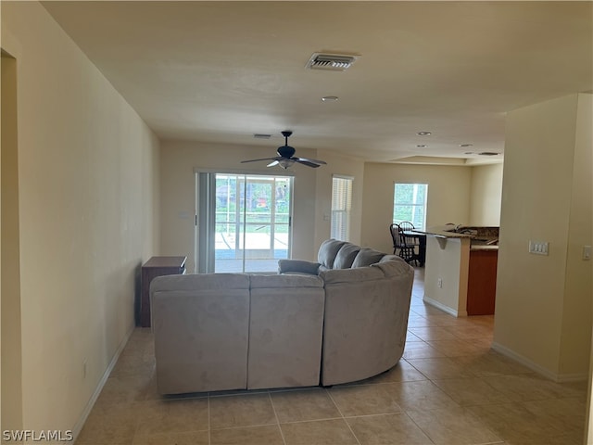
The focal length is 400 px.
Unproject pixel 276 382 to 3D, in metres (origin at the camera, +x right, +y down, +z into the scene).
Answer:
(-0.15, 1.21, 3.00)

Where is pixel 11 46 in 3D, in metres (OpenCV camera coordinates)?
(-1.16, -0.72, 1.61)

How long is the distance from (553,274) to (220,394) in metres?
2.97

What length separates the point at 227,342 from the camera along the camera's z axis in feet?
9.44

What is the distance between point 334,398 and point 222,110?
295 centimetres

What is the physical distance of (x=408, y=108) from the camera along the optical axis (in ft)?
12.7

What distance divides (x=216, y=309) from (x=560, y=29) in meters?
2.62

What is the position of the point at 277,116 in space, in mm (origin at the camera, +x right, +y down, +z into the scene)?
(-210, -1172, 4375)

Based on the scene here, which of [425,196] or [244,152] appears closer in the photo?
[244,152]

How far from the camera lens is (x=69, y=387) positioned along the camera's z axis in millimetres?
2314

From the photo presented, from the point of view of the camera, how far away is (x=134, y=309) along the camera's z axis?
4477 mm

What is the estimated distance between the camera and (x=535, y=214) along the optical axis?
363cm

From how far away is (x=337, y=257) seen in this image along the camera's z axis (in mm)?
4938

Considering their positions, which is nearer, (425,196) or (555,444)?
(555,444)

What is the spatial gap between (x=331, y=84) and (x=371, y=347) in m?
2.11

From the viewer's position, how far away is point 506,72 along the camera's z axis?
2.71 metres

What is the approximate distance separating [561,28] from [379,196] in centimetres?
767

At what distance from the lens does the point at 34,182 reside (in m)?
1.83

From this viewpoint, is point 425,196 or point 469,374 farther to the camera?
point 425,196

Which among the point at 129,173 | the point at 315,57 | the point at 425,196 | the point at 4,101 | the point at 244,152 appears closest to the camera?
the point at 4,101

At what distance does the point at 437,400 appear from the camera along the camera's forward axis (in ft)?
9.90

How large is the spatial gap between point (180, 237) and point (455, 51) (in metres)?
5.47

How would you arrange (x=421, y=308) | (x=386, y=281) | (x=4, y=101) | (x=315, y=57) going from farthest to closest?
1. (x=421, y=308)
2. (x=386, y=281)
3. (x=315, y=57)
4. (x=4, y=101)
